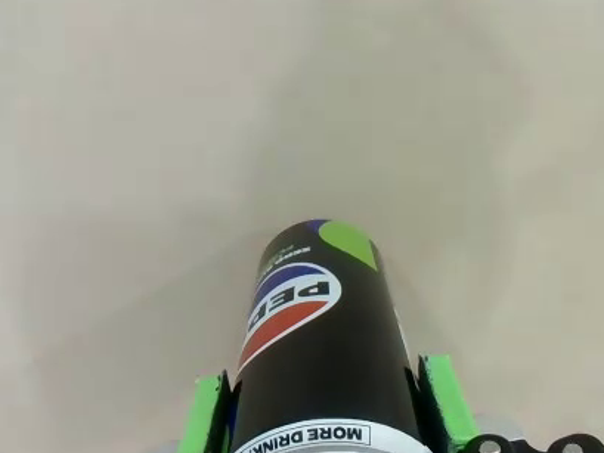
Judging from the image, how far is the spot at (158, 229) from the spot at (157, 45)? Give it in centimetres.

8.5 centimetres.

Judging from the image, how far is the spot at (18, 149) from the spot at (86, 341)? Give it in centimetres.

10.5 centimetres.

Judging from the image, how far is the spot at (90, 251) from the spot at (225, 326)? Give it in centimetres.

7.6 centimetres.

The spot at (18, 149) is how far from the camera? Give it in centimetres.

23.1 centimetres.

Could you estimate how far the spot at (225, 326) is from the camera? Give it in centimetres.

26.1 centimetres.

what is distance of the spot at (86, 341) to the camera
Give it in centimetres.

26.3 centimetres.

